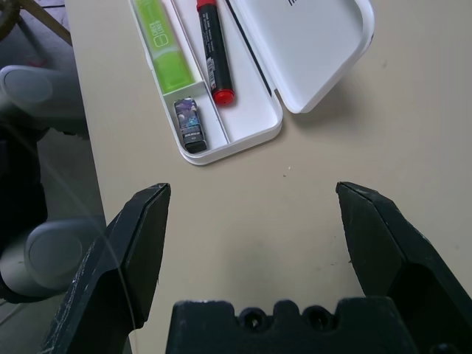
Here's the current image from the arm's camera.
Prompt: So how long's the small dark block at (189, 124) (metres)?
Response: It's 0.045 m long.

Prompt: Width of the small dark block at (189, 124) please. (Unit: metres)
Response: Around 0.017 m across.

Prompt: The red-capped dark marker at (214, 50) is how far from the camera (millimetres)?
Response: Depth: 242 mm.

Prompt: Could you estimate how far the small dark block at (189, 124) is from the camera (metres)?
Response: Estimated at 0.227 m.

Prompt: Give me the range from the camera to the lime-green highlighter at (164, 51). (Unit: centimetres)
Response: It's about 24.8 cm away.

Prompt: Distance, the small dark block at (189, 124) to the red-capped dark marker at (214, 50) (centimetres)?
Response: Estimated: 6.9 cm.

